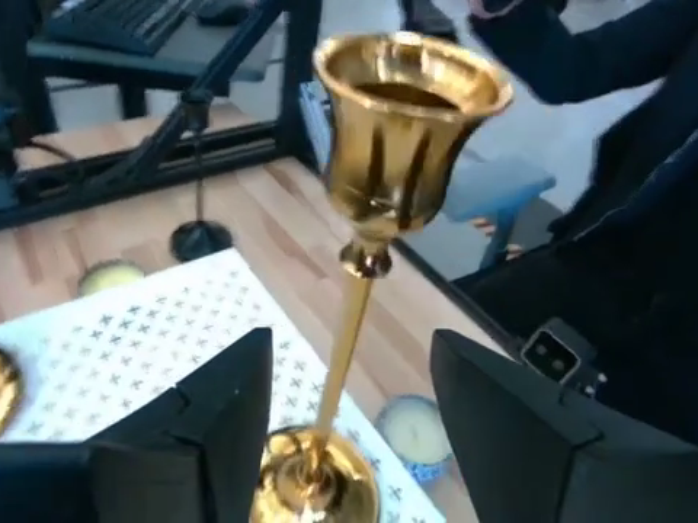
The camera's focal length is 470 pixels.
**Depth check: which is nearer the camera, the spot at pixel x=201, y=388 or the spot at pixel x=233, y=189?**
the spot at pixel x=201, y=388

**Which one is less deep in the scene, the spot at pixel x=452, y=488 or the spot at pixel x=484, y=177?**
the spot at pixel x=452, y=488

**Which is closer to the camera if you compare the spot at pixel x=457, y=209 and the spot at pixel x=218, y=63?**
the spot at pixel x=218, y=63

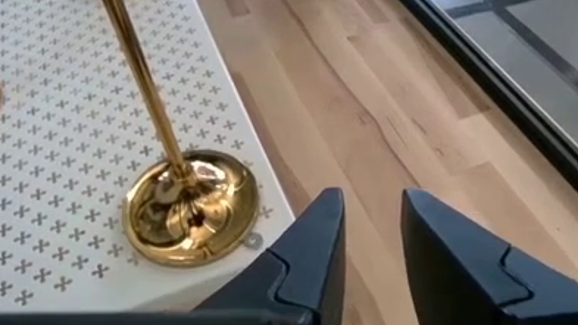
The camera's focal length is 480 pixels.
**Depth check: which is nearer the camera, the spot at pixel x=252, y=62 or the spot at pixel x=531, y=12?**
the spot at pixel x=252, y=62

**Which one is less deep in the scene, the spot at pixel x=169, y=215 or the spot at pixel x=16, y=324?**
the spot at pixel x=16, y=324

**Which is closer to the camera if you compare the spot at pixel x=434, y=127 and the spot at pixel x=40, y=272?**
the spot at pixel x=40, y=272

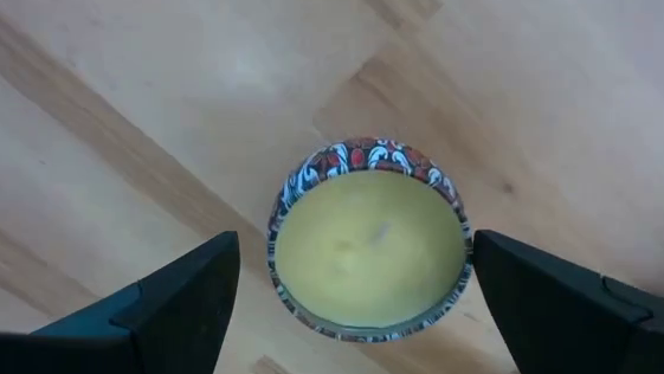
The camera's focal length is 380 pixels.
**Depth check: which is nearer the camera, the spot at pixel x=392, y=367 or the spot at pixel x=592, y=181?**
the spot at pixel x=592, y=181

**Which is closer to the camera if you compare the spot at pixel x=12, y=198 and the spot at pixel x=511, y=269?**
the spot at pixel x=511, y=269

